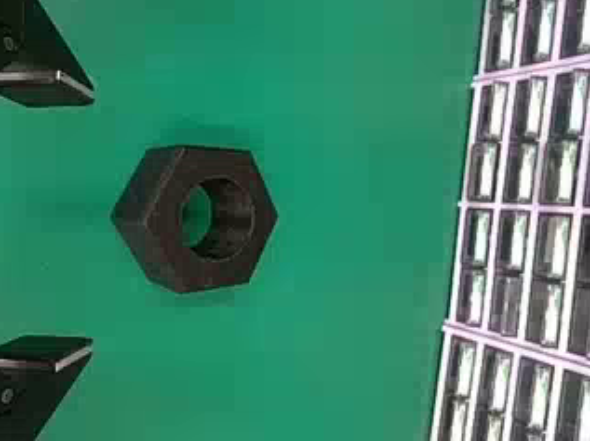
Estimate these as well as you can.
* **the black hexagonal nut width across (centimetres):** 9.7
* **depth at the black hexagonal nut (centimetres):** 24.4
